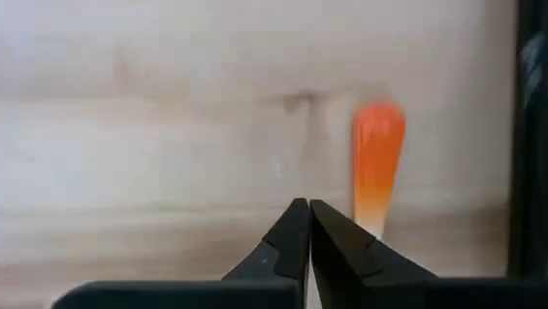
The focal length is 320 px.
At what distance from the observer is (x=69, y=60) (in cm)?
13.8

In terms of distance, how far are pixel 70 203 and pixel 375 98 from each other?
0.475 feet

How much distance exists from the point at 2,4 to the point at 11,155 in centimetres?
6.4

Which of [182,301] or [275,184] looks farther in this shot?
[275,184]

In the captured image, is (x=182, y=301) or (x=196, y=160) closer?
(x=182, y=301)

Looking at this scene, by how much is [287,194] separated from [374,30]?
0.267ft

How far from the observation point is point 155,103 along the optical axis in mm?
139

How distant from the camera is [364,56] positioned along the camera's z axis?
0.450 ft

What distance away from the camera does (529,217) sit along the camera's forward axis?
133 mm

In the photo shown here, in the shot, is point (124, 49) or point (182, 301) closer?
point (182, 301)

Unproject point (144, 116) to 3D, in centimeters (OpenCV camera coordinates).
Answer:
(-5.7, -1.7, 14.0)

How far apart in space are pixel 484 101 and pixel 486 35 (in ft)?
0.094

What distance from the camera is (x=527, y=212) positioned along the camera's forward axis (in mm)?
134

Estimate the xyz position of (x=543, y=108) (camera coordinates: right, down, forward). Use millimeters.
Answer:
(110, -19, 125)

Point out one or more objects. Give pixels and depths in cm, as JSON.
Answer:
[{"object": "cutlery", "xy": [377, 164], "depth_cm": 13.9}]

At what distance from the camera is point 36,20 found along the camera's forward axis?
0.136 metres

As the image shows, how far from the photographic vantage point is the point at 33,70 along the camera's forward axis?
0.453 feet

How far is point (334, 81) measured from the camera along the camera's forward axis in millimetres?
138
